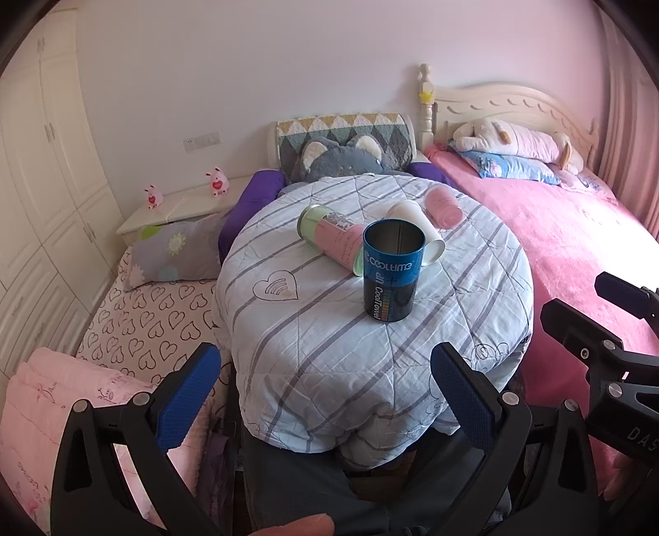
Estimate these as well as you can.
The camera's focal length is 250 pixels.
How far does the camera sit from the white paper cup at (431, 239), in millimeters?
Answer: 339 millimeters.
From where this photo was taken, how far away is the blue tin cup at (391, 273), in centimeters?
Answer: 24.6 centimeters.
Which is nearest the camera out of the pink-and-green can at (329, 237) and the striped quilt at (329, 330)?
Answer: The striped quilt.
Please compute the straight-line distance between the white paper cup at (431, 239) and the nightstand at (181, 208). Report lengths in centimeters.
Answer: 138.3 centimeters.
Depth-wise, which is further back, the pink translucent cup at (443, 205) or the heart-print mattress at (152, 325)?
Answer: The heart-print mattress.
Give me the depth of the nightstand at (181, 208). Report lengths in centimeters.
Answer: 126.7 centimeters.
